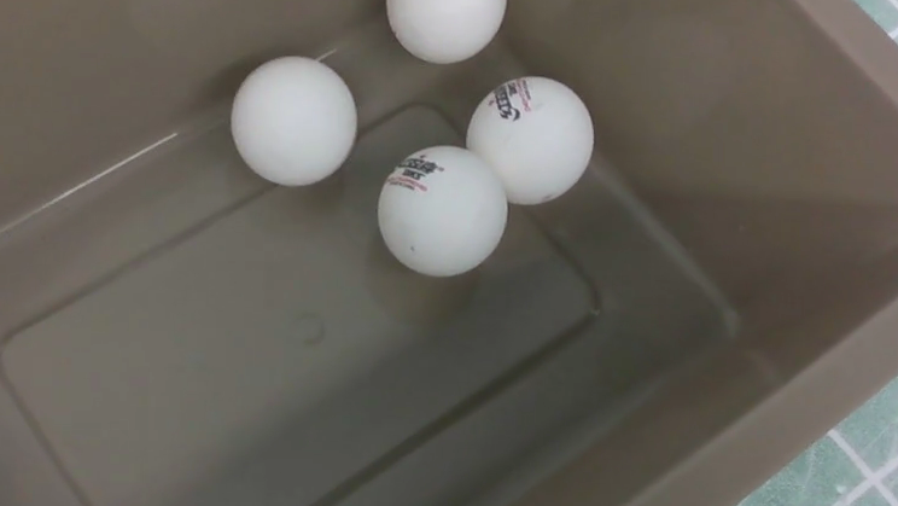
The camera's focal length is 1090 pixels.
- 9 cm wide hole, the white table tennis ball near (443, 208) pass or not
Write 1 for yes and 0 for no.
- 1
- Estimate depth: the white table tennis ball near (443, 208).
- 32.3 cm
